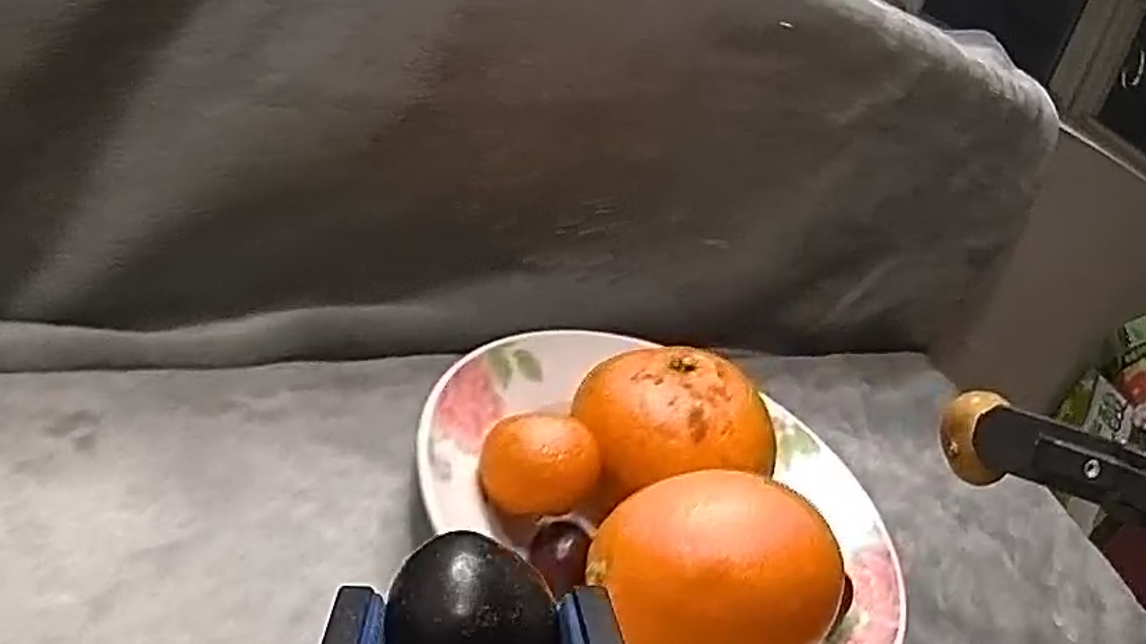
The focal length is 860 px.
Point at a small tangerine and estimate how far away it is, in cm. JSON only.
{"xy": [540, 464], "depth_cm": 25.7}
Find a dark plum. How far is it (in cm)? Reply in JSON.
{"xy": [471, 619], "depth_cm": 11.5}
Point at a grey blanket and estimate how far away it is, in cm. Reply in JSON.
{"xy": [6, 526], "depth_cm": 22.1}
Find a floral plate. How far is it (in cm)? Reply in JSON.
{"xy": [873, 582], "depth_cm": 27.9}
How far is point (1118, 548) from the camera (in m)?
0.671
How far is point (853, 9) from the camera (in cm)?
33.0
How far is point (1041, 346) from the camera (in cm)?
62.7
